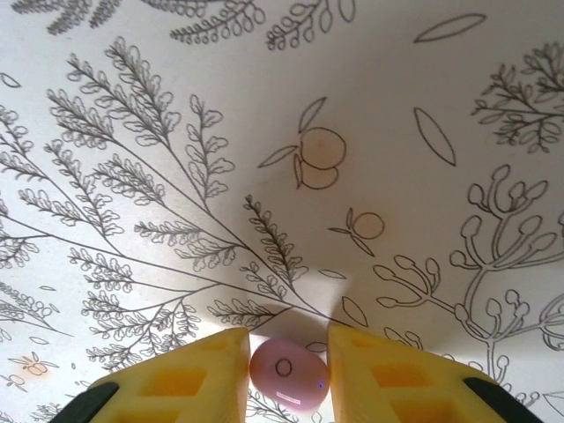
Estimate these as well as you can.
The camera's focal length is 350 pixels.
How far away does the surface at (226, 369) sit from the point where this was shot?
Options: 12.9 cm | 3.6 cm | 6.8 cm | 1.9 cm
6.8 cm
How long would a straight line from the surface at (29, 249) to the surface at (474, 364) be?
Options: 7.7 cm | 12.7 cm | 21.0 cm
12.7 cm
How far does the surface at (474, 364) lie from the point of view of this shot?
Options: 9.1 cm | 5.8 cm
9.1 cm
